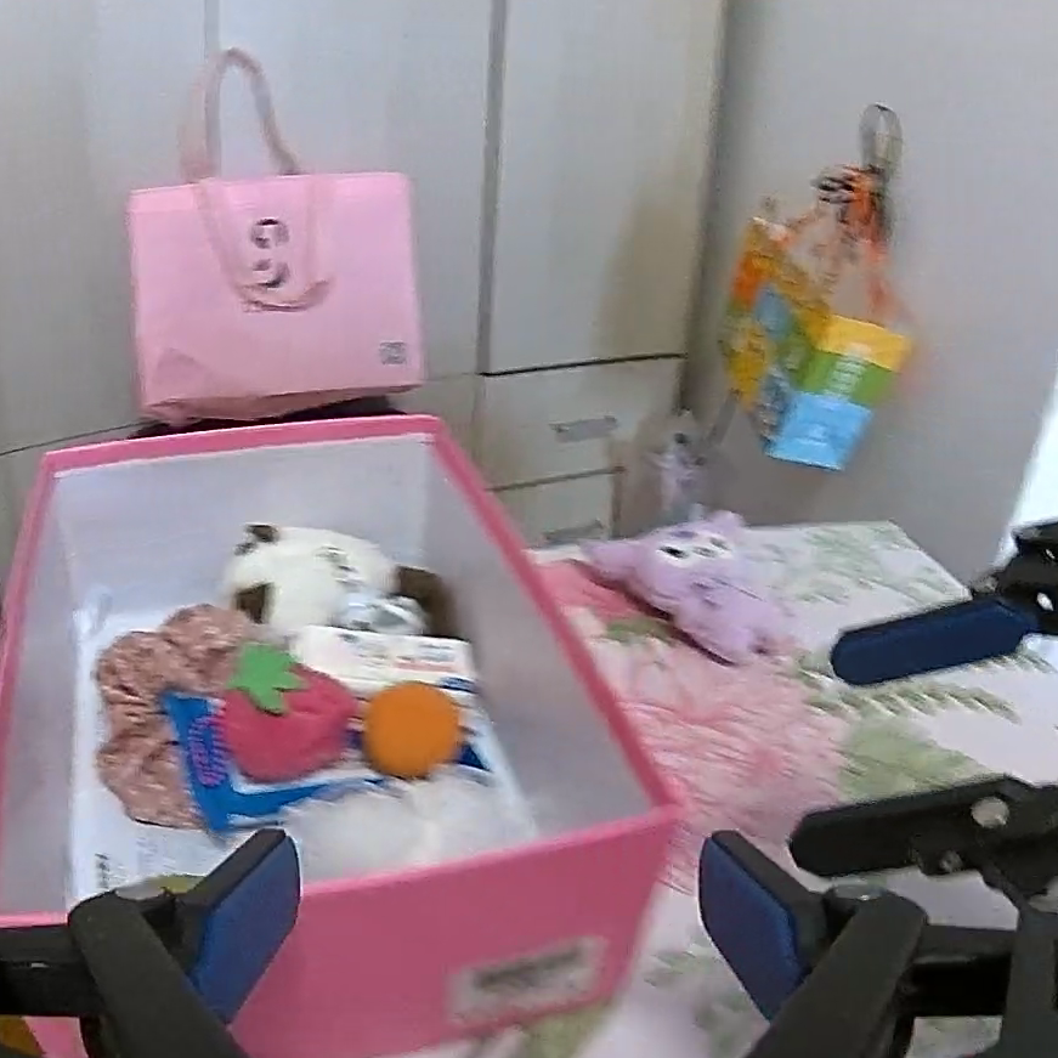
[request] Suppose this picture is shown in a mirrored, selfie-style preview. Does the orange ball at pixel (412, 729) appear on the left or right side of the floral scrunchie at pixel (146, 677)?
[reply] left
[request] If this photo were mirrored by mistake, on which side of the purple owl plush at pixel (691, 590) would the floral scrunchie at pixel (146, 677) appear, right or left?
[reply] right
